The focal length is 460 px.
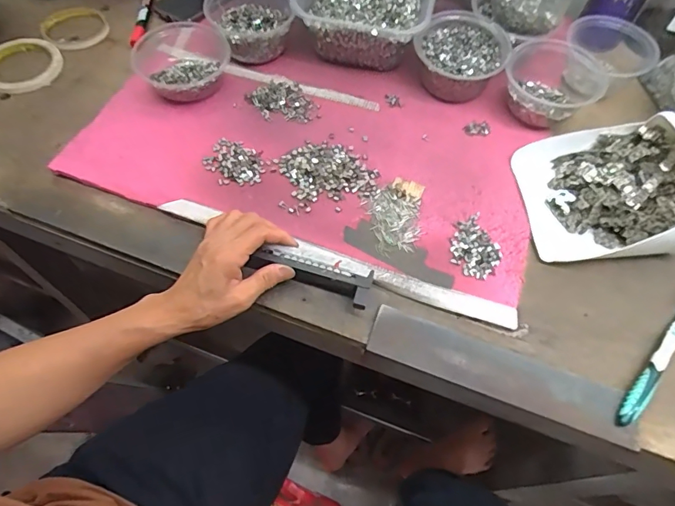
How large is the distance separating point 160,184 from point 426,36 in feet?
1.23

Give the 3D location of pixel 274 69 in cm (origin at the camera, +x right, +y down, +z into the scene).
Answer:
(-8.3, -24.1, 60.5)

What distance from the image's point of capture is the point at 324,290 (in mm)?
467

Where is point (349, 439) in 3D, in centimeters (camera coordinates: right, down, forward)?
(2.7, 40.7, 100.8)

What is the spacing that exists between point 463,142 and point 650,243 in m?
0.23

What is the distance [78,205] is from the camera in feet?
1.66

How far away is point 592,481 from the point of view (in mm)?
562

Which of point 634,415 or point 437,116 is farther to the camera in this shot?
point 437,116

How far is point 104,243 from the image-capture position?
1.584ft

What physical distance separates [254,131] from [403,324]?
0.29 meters

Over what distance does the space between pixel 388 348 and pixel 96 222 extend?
0.34 meters

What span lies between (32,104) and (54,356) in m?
0.36

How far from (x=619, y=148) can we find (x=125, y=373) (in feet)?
3.60

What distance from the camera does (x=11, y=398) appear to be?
37.8cm

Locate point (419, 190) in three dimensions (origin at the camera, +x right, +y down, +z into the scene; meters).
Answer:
(0.092, -0.070, 0.518)

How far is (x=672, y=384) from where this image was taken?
1.410ft

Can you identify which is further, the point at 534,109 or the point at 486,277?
the point at 534,109

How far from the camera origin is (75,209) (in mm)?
503

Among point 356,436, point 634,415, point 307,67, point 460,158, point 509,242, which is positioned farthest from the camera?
point 356,436

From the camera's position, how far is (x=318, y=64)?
618 mm

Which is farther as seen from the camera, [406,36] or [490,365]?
[406,36]

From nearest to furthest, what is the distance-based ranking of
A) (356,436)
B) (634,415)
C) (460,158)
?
1. (634,415)
2. (460,158)
3. (356,436)

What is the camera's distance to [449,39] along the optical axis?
1.902ft
